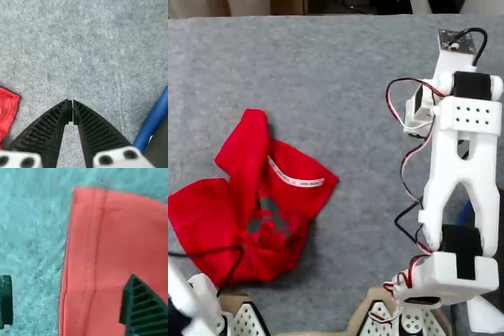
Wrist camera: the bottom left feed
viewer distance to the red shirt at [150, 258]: 0.186 m.
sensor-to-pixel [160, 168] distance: 0.188 m.
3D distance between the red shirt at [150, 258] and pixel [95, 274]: 0.030 m.
